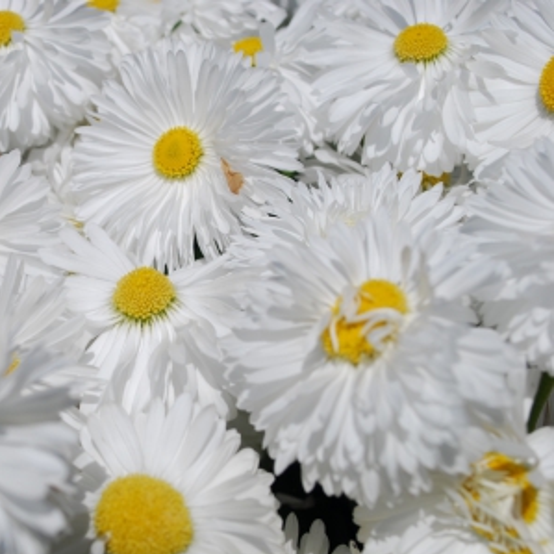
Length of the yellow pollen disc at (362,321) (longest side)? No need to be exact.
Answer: 22 mm.
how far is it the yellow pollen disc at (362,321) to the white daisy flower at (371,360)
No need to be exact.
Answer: 10 mm.
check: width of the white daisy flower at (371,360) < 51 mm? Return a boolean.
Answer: False
